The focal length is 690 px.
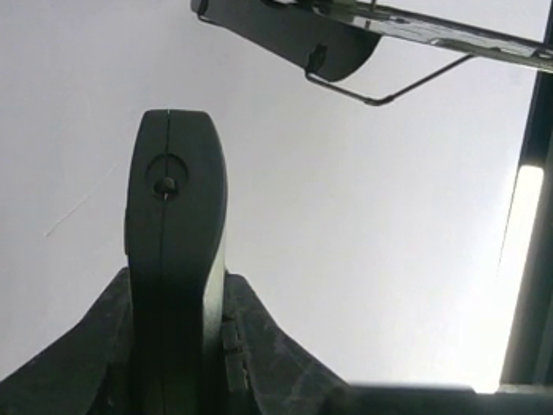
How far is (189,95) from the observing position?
771 mm

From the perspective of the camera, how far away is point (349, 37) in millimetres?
420

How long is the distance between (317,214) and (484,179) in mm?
247

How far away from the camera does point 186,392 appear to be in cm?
9.7

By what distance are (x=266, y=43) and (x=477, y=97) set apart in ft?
1.592

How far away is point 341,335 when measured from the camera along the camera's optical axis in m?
0.919

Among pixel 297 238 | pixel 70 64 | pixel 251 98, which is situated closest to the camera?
pixel 70 64

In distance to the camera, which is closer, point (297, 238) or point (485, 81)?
point (297, 238)

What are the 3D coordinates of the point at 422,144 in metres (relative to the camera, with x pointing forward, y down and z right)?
(0.907, -0.081, 0.183)

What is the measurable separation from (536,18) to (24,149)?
0.678 m

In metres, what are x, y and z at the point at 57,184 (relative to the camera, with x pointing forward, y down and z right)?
(0.732, -0.026, -0.242)

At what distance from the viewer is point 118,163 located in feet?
2.476

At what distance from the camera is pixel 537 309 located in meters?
2.425

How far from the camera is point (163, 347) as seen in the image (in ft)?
0.307

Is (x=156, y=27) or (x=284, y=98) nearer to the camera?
(x=156, y=27)

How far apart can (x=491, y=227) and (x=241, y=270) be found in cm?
36.5

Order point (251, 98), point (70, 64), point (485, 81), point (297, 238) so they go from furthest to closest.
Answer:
point (485, 81)
point (297, 238)
point (251, 98)
point (70, 64)

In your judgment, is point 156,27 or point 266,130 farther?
point 266,130

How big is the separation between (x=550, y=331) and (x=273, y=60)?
1877mm

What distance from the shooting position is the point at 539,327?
2.419 meters

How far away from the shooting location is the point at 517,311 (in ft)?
8.173

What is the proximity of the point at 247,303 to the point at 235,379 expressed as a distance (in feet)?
0.108

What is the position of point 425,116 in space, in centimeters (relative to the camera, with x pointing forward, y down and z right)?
(90.1, -11.7, 18.5)
